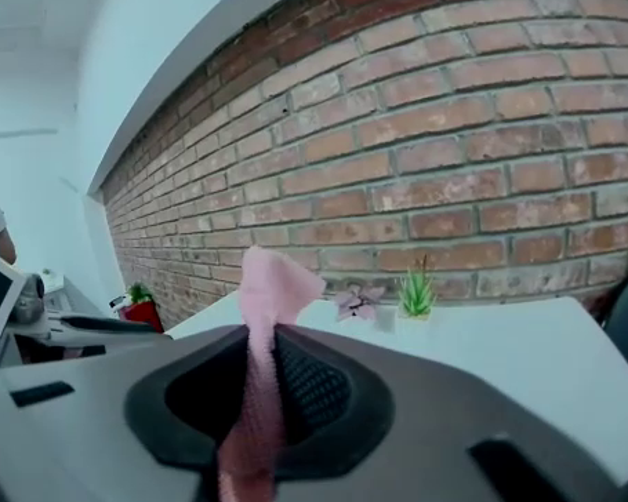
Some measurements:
Operator: Let me know the depth of pixel (273, 50). Answer in a sentence.
Robot: Pixel (273, 50) sits 13.3 inches from the camera.
Operator: Range to pixel (323, 177)? Answer in a sentence.
Robot: Pixel (323, 177) sits 15.9 inches from the camera.
Operator: Is it pixel (196, 295) or pixel (247, 90) that's closer to the camera? Answer in a sentence.
Robot: Between pixel (196, 295) and pixel (247, 90), the lens is nearest to pixel (247, 90).
Operator: How far does pixel (323, 177) sit from pixel (301, 338)? Answer in a sentence.
Robot: The straight-line distance between pixel (301, 338) and pixel (323, 177) is 14.3 inches.
Operator: how far away is pixel (341, 43) from the camera in this shot
Answer in a sentence.
Robot: The distance between the lens and pixel (341, 43) is 11.5 inches.
